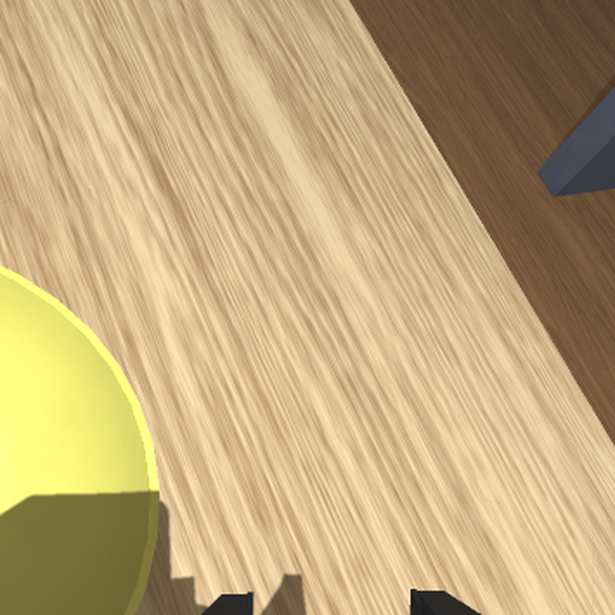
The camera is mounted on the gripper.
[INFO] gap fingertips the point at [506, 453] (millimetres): 226
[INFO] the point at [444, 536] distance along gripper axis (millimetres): 163
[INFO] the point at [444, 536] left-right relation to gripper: right
